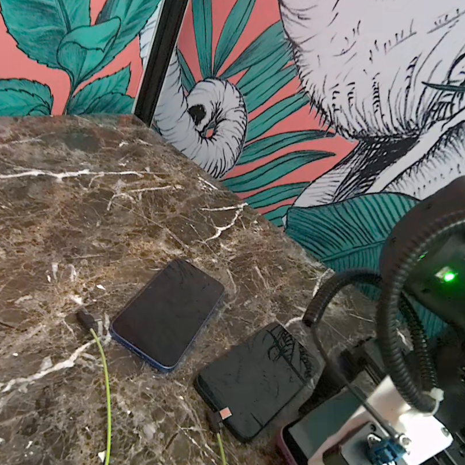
Estimate the camera's range to the dark phone @ (160, 322). Give it in cm. Leave out the unit.
38.5

What's the minimum gripper opening that fits around the dark phone @ (160, 322) in cm? Leave out the unit.
7.2

